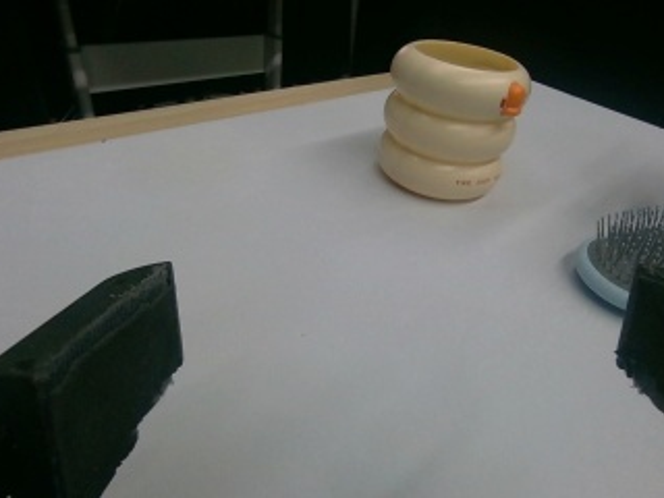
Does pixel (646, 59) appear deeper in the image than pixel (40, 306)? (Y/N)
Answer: Y.
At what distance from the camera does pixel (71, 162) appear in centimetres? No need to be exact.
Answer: 33 cm.
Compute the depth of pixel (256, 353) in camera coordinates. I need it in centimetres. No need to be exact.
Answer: 21 cm.
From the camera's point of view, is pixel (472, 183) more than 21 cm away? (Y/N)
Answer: Y.
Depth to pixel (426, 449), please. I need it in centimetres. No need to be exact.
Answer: 18 cm.
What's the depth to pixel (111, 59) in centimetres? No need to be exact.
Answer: 148 cm.
